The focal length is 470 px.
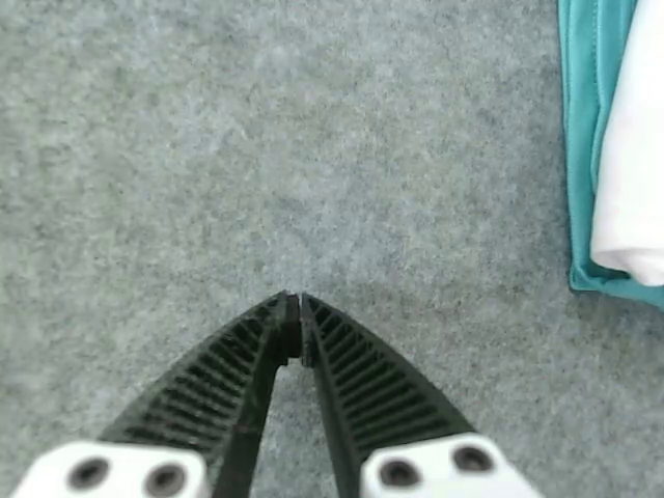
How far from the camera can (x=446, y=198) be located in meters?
0.148

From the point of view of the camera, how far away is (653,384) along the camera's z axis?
0.501ft

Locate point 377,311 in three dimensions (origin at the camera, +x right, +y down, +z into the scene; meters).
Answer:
(0.016, 0.021, 0.141)

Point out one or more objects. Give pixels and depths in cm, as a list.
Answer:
- counter (209, 156): 13.8 cm

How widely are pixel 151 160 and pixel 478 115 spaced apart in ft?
0.334

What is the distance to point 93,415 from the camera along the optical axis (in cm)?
12.8

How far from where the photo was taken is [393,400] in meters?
0.092

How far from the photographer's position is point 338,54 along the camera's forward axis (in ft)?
0.480

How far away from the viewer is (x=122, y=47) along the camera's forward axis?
5.41 inches

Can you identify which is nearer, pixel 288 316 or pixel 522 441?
pixel 288 316

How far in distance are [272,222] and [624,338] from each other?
0.119 meters

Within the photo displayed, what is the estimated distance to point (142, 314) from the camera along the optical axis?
0.132 meters

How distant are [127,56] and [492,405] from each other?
0.493 feet

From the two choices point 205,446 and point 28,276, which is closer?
point 205,446

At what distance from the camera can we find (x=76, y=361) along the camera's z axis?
0.421ft

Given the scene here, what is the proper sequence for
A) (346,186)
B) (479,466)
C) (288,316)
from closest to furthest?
(479,466), (288,316), (346,186)

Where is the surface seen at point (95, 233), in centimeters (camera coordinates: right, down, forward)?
(-6.4, -0.3, 13.2)

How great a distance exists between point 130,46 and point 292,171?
5.9 cm
